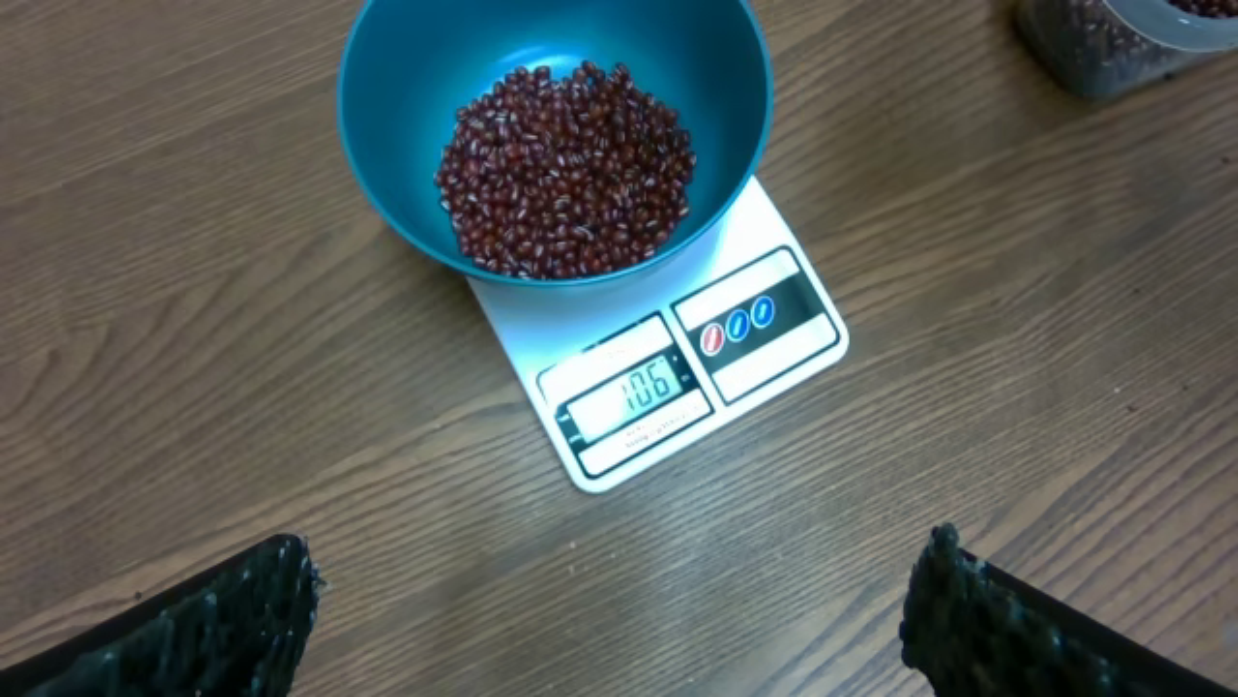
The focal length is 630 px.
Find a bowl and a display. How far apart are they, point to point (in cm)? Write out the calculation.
Bowl: at (432, 51), depth ≈ 28.2 cm
Display: at (643, 388), depth ≈ 29.9 cm
Offset in the image plane ≈ 18.0 cm
Depth offset = 29.9 − 28.2 = 1.7 cm
Distance = √(offset in the image plane² + depth offset²) = √(18.0² + 1.7²) = 18.1 cm
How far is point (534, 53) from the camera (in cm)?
31.2
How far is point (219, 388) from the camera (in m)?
0.312
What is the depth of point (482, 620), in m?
0.287
